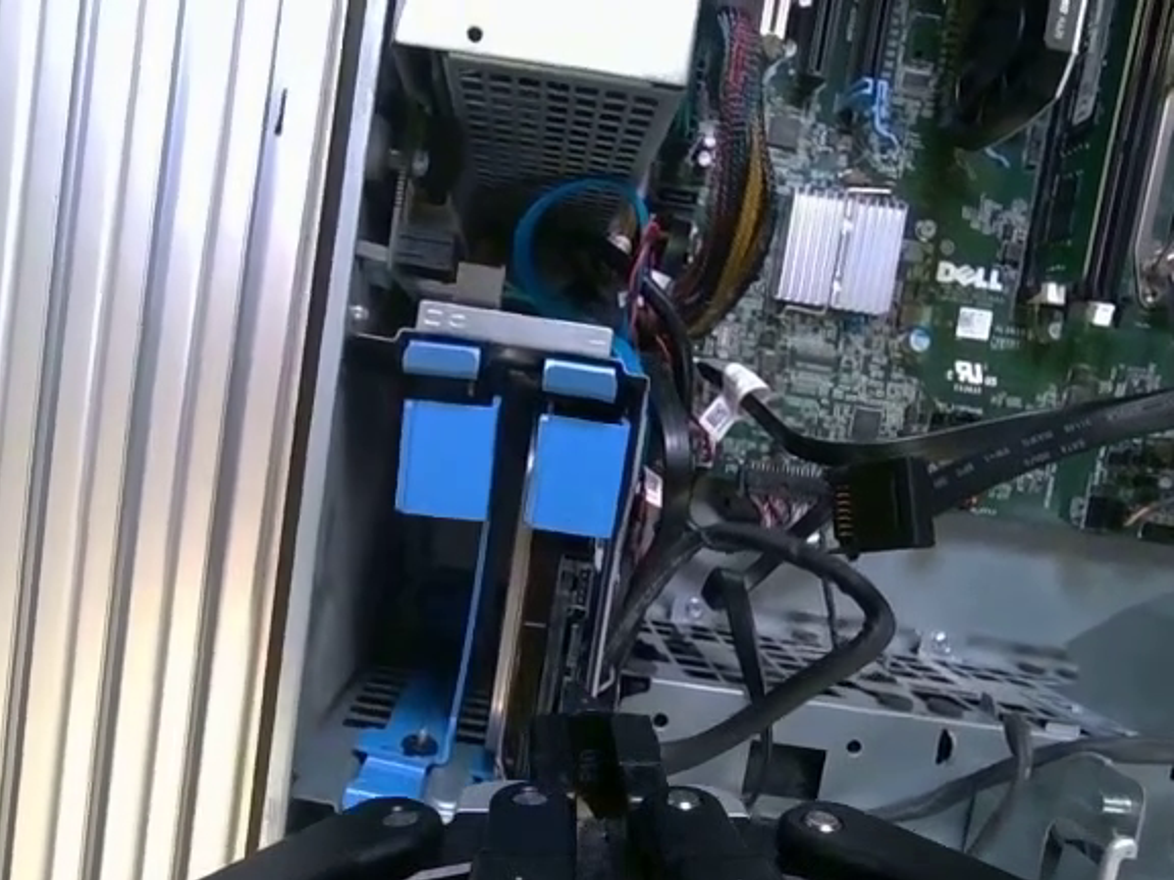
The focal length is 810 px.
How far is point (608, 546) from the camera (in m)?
0.191
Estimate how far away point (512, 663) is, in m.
0.192
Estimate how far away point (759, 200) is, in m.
0.237
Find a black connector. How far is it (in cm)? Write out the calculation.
Pixel: (881, 498)
Edge pixels: (833, 509), (931, 502)
Apparent size = √((931 − 833)² + (509 − 502)²) = 98 px
Physical size ≈ 1.5 cm
Distance from the camera = focal length × physical size / apparent size = 810 × 1.5 / 98 = 12.4 cm
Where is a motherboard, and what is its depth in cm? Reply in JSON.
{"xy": [1014, 310], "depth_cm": 31.2}
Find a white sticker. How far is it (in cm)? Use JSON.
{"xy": [973, 320], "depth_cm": 31.2}
